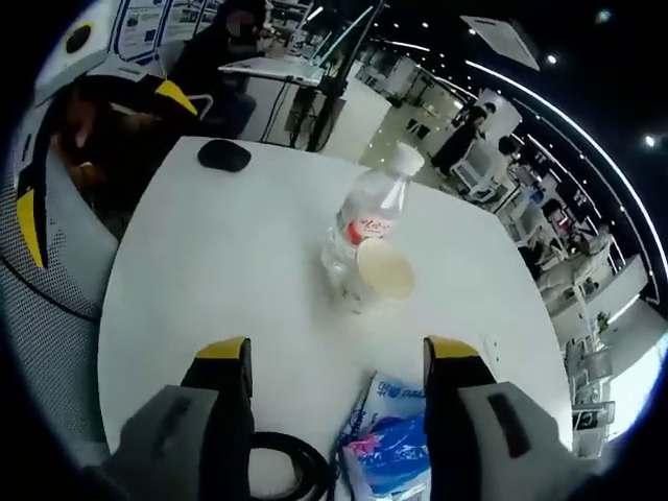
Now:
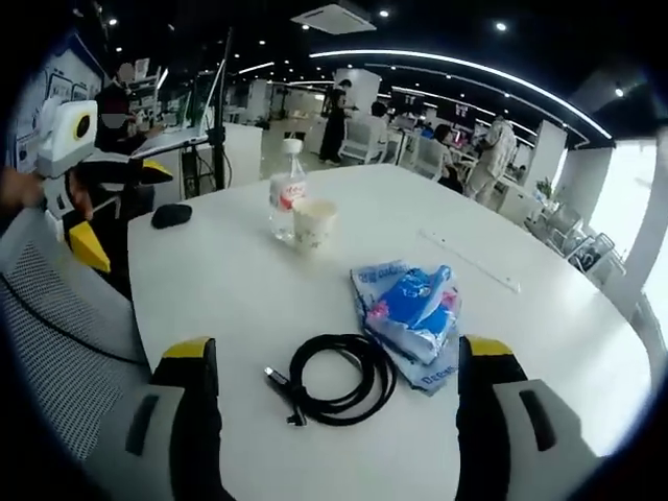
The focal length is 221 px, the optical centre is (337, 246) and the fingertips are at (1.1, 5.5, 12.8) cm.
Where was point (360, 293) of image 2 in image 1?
[364, 408]
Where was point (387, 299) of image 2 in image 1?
[386, 435]
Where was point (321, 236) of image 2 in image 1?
[369, 310]
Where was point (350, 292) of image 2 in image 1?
[357, 396]
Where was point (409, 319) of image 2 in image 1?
[387, 478]
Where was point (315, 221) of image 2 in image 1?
[371, 294]
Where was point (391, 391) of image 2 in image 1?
out of view
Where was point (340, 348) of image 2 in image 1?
[298, 456]
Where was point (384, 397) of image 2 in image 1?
out of view
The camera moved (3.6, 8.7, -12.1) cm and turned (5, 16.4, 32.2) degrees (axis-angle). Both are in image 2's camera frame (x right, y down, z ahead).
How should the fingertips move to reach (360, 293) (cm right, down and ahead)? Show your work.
In image 1: (364, 408)
Lens distortion: too large to triangulate
Estimated depth ≈ 30.1 cm
Right of the camera ≈ 3.2 cm
Down from the camera ≈ 6.6 cm
From the fingertips = (right, down, depth) - fingertips = (3.2, 6.6, 30.1) - (1.1, 5.5, 12.8) = (2.1, 1.1, 17.3) cm
Between the fingers? no
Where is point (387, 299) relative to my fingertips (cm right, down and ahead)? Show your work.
In image 1: (386, 435)
Lens distortion: too large to triangulate
Estimated depth ≈ 27.6 cm
Right of the camera ≈ 6.5 cm
Down from the camera ≈ 6.9 cm
From the fingertips = (right, down, depth) - fingertips = (6.5, 6.9, 27.6) - (1.1, 5.5, 12.8) = (5.4, 1.4, 14.8) cm
Between the fingers? no
